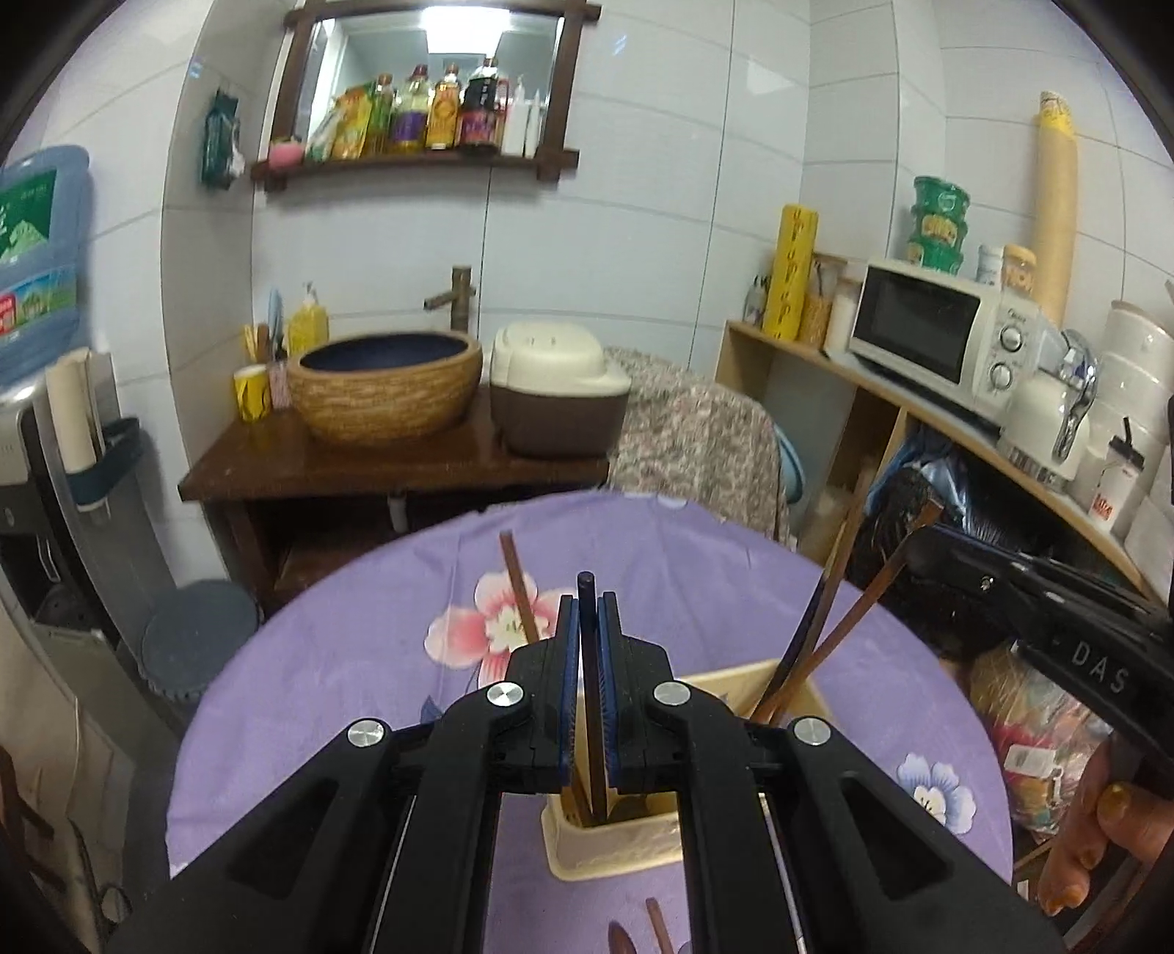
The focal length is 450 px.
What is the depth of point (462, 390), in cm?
74.0
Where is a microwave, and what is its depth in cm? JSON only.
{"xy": [940, 323], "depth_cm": 63.1}
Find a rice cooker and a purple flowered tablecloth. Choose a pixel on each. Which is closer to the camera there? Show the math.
Rice cooker: at (555, 396), depth ≈ 64.7 cm
Purple flowered tablecloth: at (331, 661), depth ≈ 33.7 cm
Comparison: 33.7 < 64.7
Closer to the camera: purple flowered tablecloth
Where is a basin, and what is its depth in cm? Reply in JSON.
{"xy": [386, 396], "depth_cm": 63.3}
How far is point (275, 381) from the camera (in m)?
0.790
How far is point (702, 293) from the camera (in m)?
1.132
